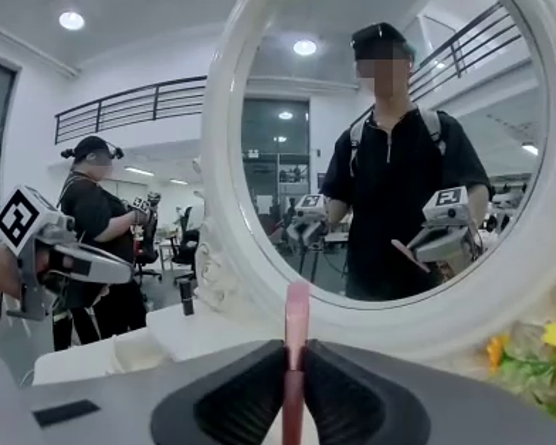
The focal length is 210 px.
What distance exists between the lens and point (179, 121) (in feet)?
11.976

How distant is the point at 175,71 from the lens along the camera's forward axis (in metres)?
3.490

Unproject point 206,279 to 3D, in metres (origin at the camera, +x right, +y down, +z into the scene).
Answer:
(-0.141, 0.110, 0.402)

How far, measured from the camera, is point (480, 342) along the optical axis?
0.117 m

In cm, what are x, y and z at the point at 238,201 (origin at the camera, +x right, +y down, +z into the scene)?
(-7.0, -3.7, 38.3)

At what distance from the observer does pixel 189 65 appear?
348.8cm

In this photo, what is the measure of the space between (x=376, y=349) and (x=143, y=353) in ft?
1.387

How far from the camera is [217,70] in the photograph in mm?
375

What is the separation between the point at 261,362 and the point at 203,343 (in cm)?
31.0

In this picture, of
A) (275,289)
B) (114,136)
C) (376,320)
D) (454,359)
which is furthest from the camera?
(114,136)

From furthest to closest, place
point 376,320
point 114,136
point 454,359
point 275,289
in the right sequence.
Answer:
point 114,136 > point 275,289 > point 376,320 > point 454,359

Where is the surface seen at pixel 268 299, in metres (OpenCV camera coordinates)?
(-0.014, 0.109, 0.292)

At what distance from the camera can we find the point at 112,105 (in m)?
3.560

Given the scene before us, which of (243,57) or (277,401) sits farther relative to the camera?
(243,57)

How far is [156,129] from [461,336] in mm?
4650

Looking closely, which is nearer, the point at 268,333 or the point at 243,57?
the point at 268,333

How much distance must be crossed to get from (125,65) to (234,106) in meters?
5.198

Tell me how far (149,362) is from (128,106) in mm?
4943

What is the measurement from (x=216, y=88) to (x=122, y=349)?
1.758ft

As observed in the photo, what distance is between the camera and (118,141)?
142.80 inches

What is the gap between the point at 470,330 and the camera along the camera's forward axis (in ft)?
0.407

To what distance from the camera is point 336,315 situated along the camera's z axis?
0.231 meters

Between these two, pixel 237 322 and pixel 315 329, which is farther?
pixel 237 322
